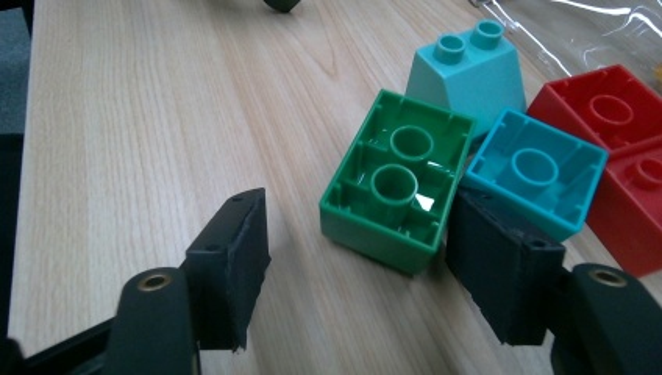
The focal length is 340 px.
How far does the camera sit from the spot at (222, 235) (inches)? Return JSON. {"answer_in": 2.7}
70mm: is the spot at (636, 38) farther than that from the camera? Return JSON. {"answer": true}
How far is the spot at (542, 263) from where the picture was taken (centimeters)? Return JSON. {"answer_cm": 6.2}
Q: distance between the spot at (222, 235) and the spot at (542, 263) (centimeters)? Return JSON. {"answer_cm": 6.1}
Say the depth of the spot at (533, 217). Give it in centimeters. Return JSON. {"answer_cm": 8.2}
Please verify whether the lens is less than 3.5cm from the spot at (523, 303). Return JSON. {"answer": false}
